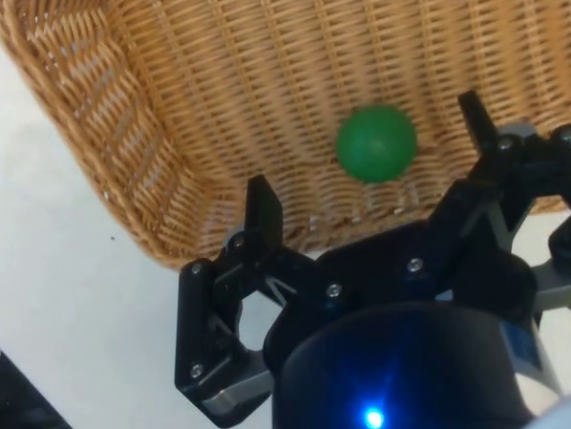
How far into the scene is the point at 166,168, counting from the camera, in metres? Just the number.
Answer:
0.352
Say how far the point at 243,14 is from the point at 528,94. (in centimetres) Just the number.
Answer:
15.4
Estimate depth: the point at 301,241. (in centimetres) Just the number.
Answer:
32.4
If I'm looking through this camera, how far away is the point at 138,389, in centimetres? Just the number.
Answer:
51.7
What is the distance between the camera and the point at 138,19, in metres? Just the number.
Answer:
0.317
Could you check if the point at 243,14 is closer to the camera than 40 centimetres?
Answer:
Yes
